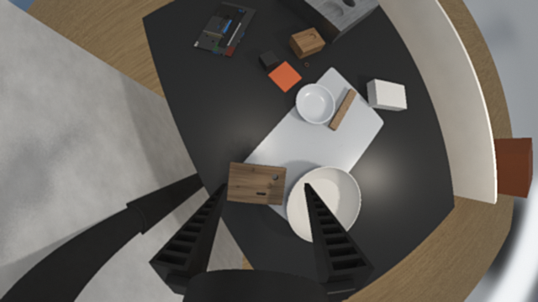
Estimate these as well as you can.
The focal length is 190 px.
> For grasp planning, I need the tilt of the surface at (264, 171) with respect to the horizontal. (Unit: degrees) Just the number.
0
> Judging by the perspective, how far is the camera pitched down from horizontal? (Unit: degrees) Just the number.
85
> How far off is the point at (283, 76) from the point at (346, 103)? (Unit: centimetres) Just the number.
16.0
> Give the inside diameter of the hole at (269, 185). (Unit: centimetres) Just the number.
1.3
